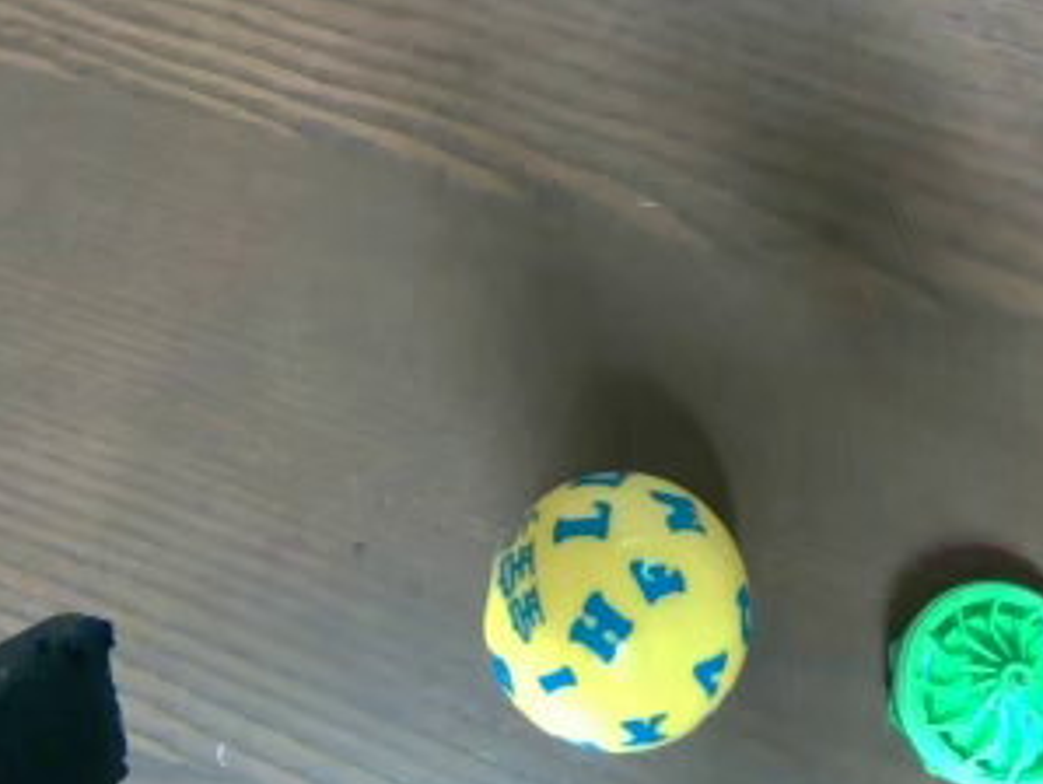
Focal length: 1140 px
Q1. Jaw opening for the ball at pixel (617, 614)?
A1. 2.4 in.

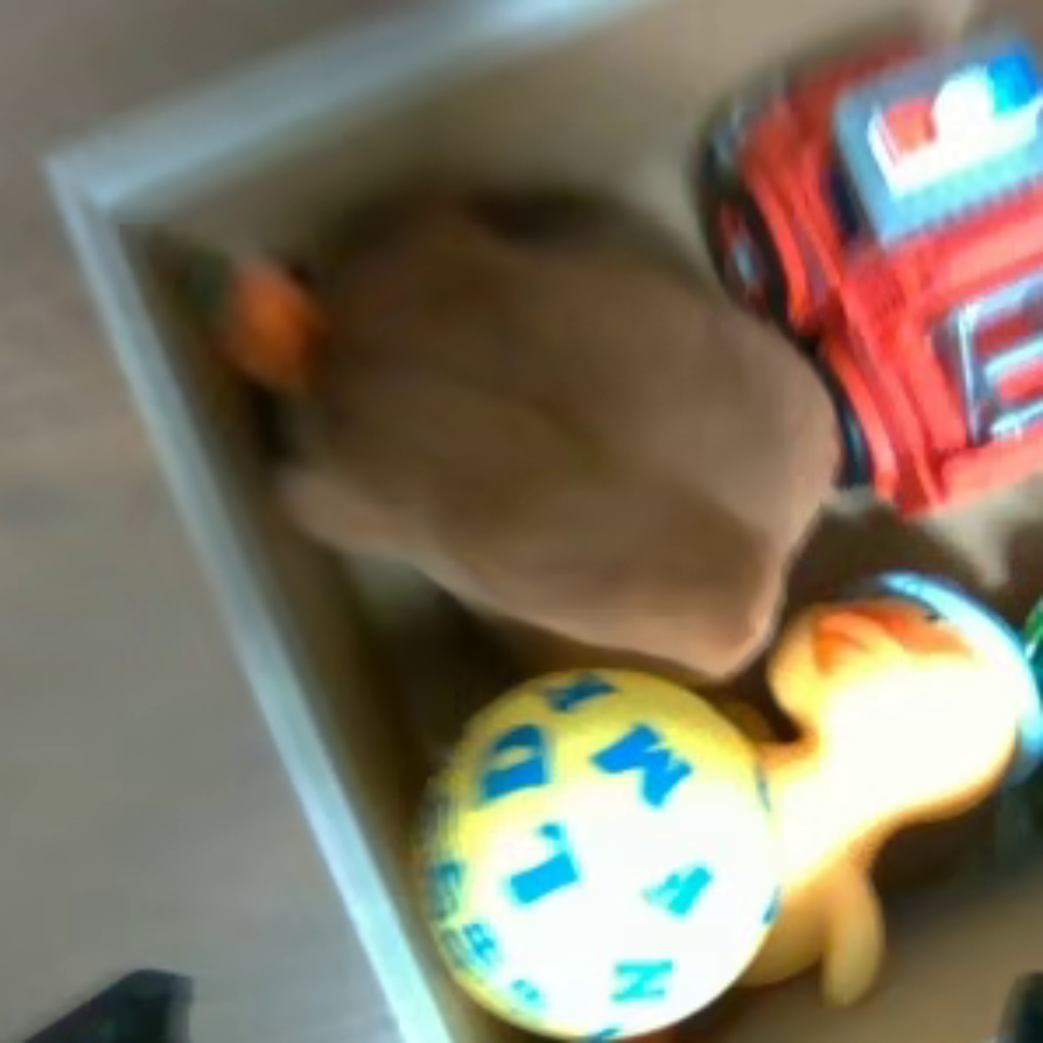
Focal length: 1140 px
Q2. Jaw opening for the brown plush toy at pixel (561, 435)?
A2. 4.5 in.

